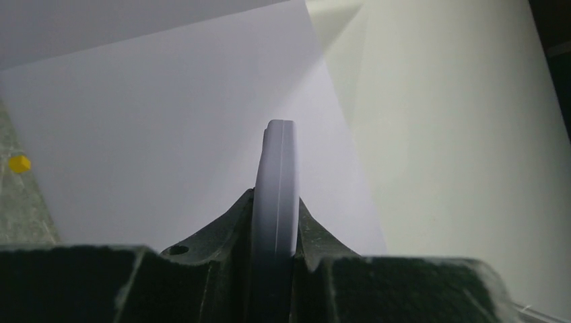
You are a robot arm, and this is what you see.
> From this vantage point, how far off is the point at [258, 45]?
The depth is 90.6 centimetres.
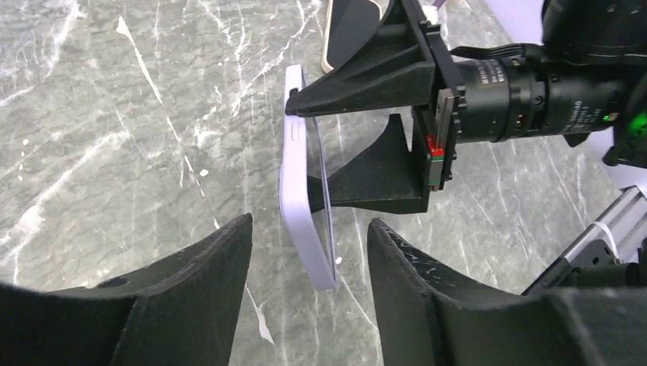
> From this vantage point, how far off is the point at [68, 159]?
The depth is 25.3 centimetres.
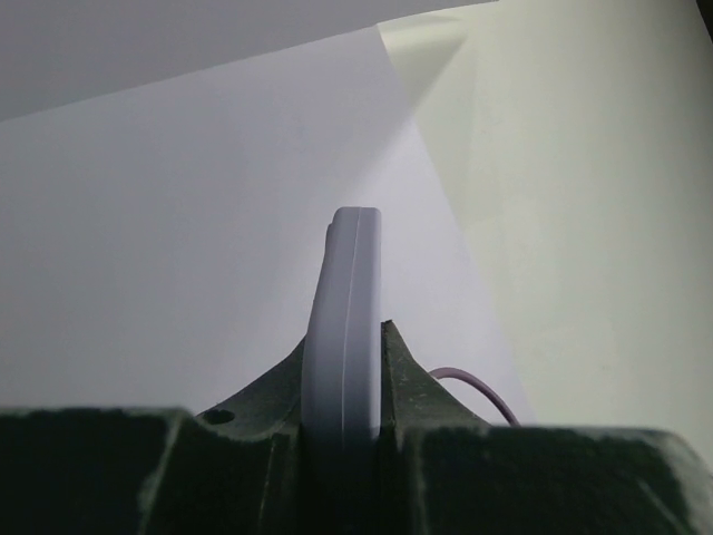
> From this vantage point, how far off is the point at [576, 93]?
The depth is 123.9 centimetres.
